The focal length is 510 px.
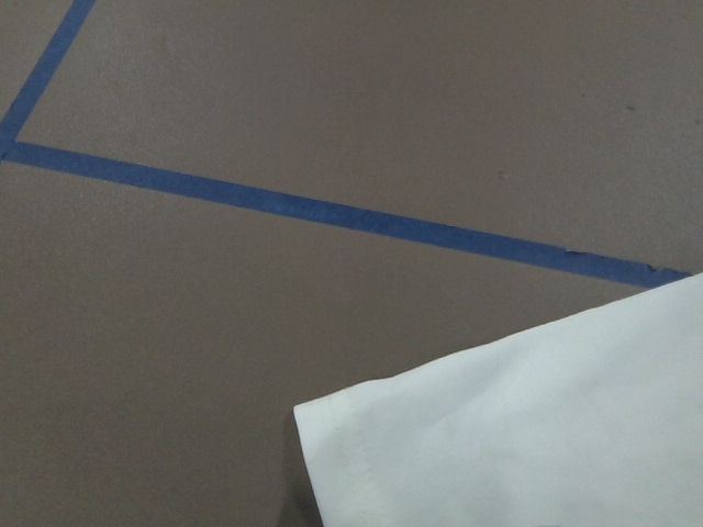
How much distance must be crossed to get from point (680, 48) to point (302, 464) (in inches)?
9.84

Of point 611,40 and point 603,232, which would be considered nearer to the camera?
point 603,232

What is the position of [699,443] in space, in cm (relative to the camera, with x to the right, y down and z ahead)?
(11.3, 5.8, 16.6)

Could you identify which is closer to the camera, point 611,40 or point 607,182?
point 607,182

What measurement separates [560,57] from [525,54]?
0.053ft

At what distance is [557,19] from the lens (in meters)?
0.25

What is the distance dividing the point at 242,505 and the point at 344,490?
32mm

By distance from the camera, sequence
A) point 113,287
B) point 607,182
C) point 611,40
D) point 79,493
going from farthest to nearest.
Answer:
point 611,40 > point 607,182 > point 113,287 > point 79,493

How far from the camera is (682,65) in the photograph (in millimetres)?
235

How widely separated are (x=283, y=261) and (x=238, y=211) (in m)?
0.03

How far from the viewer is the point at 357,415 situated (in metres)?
0.17

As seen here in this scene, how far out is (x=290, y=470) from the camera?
0.16 m

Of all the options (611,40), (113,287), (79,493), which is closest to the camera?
(79,493)

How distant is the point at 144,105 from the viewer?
22.1cm

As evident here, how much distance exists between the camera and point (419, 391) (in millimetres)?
172

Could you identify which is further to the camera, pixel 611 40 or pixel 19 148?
pixel 611 40

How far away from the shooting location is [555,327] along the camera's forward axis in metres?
0.18

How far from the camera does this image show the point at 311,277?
19.0 centimetres

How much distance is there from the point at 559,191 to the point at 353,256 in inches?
3.48

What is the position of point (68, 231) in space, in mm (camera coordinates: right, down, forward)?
(-109, -14, 197)

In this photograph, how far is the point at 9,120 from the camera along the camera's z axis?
217mm

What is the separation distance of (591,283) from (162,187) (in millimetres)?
170

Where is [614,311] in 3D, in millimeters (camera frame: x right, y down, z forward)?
(95, 16, 185)
